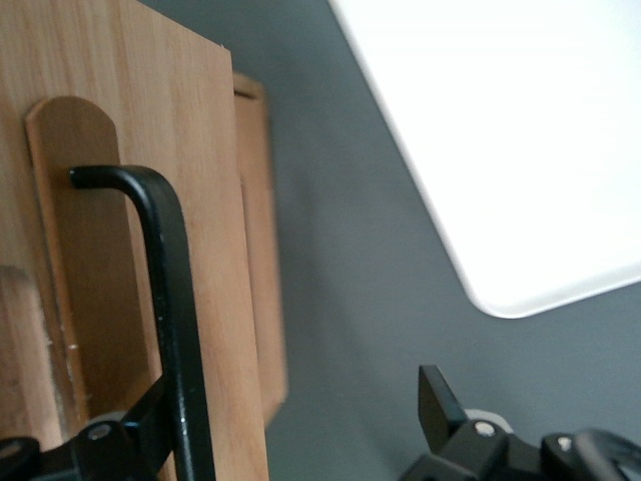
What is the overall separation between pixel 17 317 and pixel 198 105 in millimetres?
117

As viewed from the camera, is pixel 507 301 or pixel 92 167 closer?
pixel 92 167

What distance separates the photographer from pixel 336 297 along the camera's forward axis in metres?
0.408

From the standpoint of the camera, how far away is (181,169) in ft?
0.575

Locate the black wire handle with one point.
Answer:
(171, 300)

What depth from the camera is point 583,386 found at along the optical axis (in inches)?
13.82

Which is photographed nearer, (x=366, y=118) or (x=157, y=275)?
(x=157, y=275)

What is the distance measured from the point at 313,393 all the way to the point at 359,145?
27.8 centimetres

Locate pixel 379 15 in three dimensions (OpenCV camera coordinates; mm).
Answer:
(48, -202, 342)

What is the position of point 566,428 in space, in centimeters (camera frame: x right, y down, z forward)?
(22.9, 17.8, 36.3)

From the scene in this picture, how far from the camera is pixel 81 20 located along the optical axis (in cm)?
13.4

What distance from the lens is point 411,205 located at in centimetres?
36.6

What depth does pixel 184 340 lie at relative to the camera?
0.118 meters

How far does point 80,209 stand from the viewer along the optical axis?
0.425 ft

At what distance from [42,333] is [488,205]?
332 millimetres

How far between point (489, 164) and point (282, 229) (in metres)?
0.211

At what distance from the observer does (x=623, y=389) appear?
342mm

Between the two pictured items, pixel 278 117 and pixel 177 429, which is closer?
pixel 177 429
